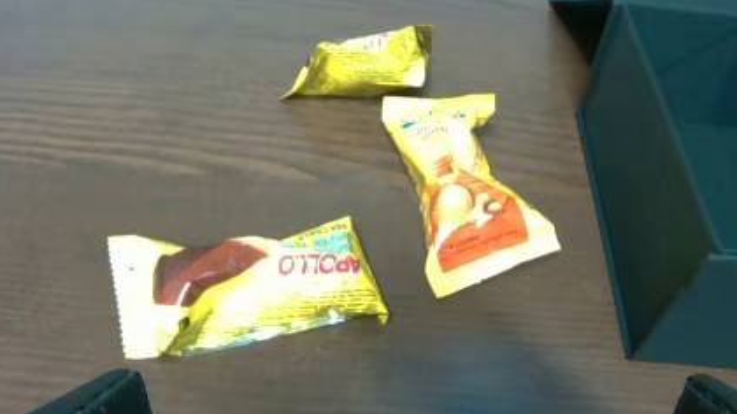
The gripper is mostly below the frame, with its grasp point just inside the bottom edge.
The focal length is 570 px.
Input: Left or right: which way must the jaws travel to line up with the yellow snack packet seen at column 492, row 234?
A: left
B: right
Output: B
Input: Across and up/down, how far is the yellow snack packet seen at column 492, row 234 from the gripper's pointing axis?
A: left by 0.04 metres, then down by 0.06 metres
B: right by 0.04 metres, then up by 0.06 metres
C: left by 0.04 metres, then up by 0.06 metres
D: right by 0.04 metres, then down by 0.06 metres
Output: D
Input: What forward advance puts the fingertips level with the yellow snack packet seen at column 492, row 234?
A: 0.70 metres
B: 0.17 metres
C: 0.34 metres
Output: B
